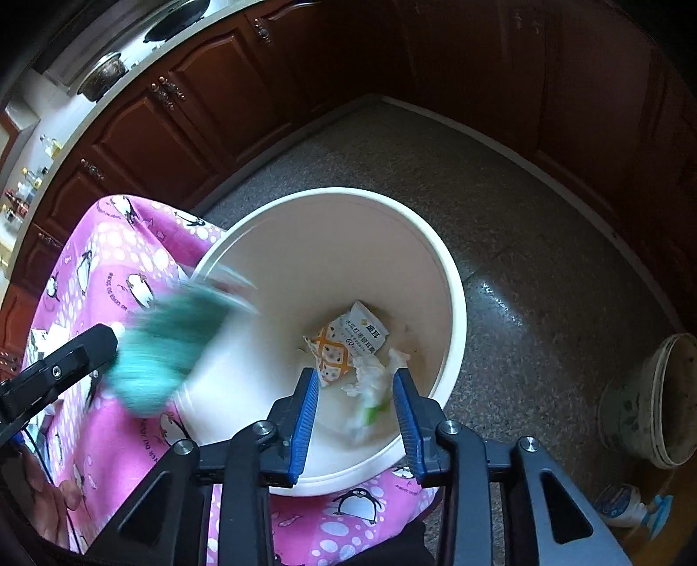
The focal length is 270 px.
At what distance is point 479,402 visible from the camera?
1.748 feet

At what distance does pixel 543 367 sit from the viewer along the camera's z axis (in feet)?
1.677

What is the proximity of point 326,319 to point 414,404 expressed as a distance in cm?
33.8

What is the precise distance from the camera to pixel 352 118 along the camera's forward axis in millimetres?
1080

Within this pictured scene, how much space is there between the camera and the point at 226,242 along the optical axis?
26.2 cm

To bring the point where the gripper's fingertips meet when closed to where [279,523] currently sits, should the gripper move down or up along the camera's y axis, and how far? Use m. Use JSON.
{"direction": "down", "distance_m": 0.163}

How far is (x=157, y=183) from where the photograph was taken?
2.741 feet

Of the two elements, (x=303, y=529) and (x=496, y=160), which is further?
(x=496, y=160)

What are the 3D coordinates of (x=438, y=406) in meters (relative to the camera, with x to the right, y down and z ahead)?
(0.035, 0.038, 0.097)

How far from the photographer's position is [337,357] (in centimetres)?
40.7

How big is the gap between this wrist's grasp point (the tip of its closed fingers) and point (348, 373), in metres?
0.287

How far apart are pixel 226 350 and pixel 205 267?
103 mm

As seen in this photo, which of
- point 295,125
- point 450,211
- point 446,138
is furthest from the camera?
point 295,125

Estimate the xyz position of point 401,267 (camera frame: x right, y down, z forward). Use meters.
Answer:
(0.054, -0.044, 0.277)

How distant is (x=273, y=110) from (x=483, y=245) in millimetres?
1014

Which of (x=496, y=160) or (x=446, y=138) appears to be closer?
(x=496, y=160)

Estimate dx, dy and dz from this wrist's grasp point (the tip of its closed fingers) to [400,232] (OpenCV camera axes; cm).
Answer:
(4.3, -10.5, 10.2)

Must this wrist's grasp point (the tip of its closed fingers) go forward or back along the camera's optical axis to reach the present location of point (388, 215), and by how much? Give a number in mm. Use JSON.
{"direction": "forward", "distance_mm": 96}

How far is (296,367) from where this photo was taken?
1.398 feet

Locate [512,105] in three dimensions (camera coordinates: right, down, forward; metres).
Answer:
(0.491, -0.620, 0.524)

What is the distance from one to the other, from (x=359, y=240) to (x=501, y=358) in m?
0.475

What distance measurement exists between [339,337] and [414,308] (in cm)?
14.0

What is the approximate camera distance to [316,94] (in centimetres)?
93.6

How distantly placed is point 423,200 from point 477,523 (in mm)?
863

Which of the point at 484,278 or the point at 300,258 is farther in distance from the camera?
the point at 484,278

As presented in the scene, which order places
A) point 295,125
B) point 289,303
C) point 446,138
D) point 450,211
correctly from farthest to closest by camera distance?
point 295,125
point 446,138
point 450,211
point 289,303

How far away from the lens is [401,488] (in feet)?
0.911
